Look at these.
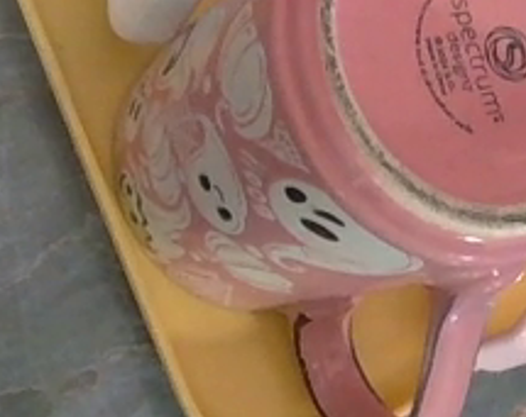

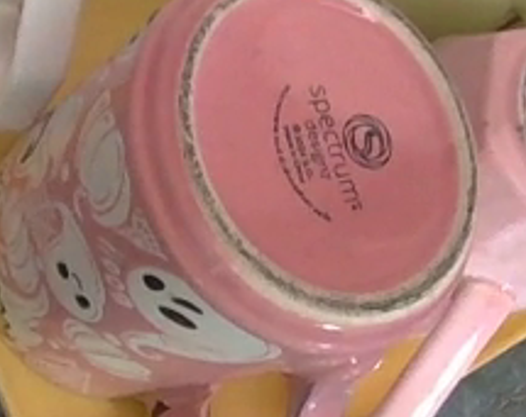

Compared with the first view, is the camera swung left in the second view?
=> no
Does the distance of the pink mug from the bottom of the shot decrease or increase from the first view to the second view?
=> decrease
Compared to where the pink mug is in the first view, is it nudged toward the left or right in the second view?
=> left
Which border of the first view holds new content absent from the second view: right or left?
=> left
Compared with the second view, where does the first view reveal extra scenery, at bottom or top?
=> bottom
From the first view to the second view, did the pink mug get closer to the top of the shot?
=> no
